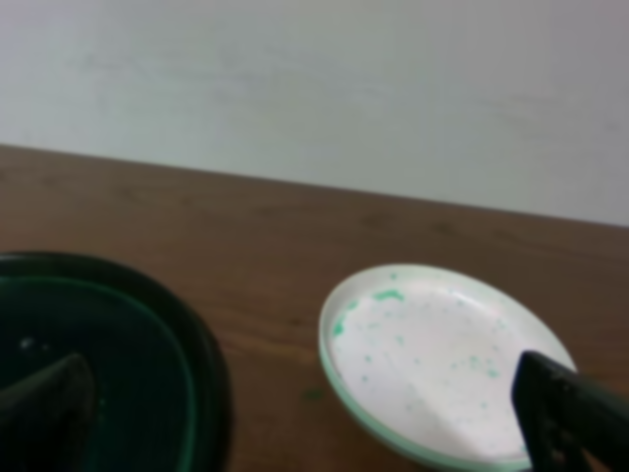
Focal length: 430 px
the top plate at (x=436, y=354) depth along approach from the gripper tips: 18.9 cm.
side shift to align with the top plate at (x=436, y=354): 10.9 cm right.
